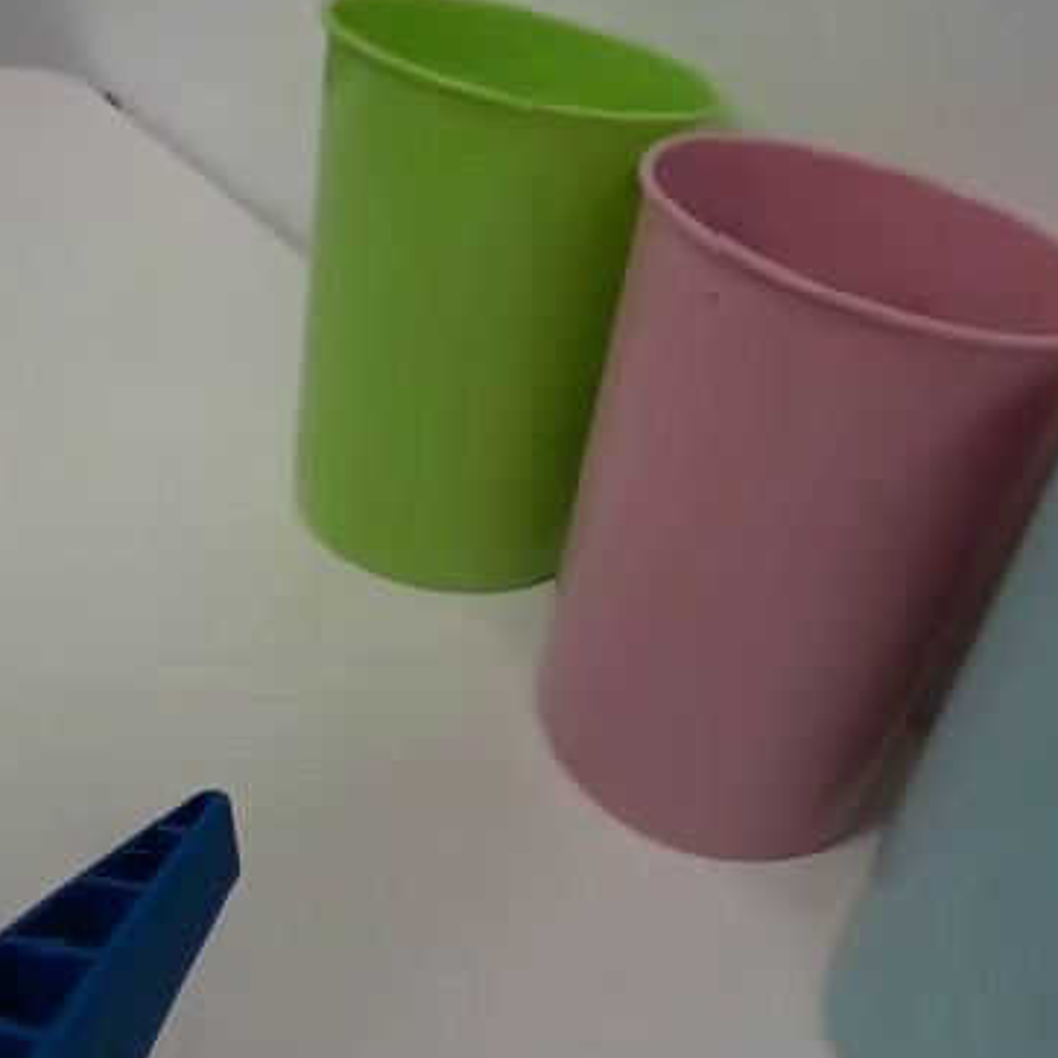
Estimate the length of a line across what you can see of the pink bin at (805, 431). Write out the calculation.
Real size: about 26.5 cm
Opposite edges: (757, 858), (894, 173)
Apparent size = sqrt((894 - 757)^2 + (858 - 173)^2) = 699 px
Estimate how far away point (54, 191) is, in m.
0.764
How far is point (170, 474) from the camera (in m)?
0.534
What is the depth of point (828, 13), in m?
0.471
